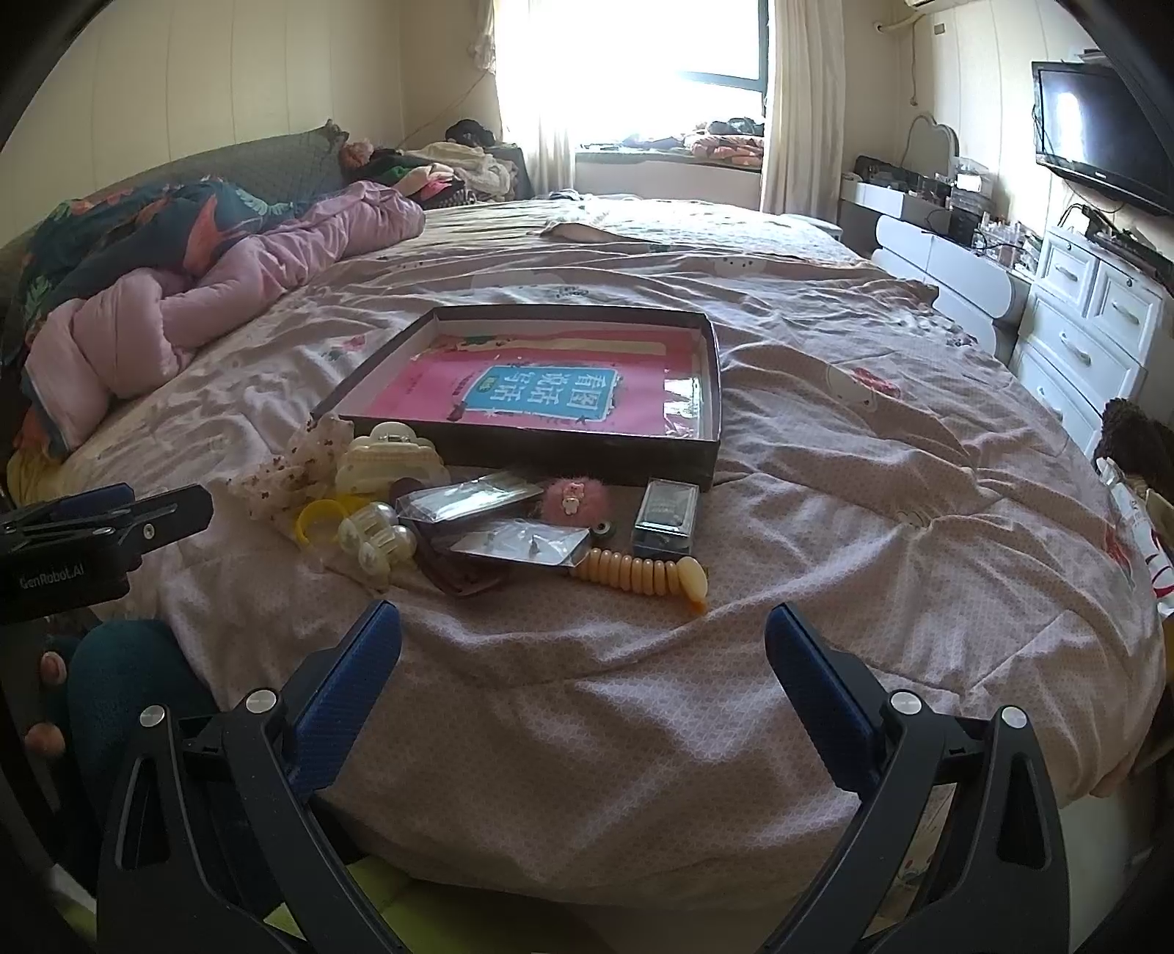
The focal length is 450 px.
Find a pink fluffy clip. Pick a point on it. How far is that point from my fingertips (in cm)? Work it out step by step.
Where the fingertips would meet: pixel (586, 606), depth ≈ 12.9 cm
Pink fluffy clip: pixel (577, 501), depth ≈ 24.2 cm
Ahead = object depth - fingertip depth = 24.2 - 12.9 = 11.3 cm
Right of the fingertips ≈ -0.4 cm
Down from the fingertips ≈ -2.6 cm
Total distance = √(ahead² + right² + down²) = √(11.3² + (-0.4)² + (-2.6)²) = 11.6 cm
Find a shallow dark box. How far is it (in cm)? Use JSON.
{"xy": [617, 459], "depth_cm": 27.6}
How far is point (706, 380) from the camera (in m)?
0.361
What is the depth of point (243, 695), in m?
0.182
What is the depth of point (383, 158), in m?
1.697
